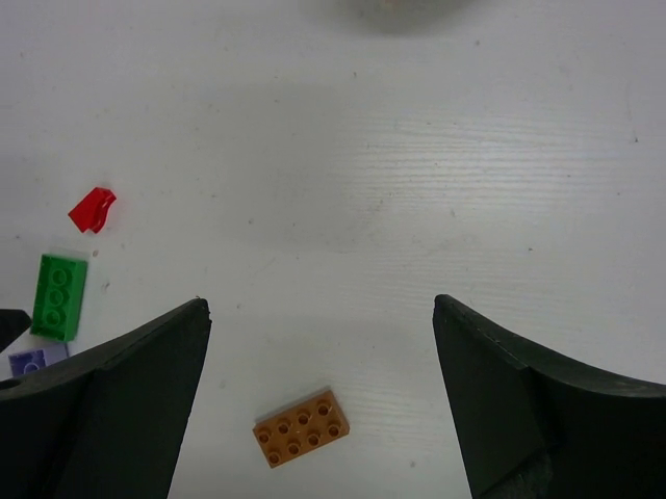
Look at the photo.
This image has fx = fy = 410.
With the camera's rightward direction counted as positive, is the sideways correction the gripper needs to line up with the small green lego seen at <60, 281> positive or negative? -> negative
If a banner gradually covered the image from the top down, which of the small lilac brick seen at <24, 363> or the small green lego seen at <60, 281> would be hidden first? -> the small green lego
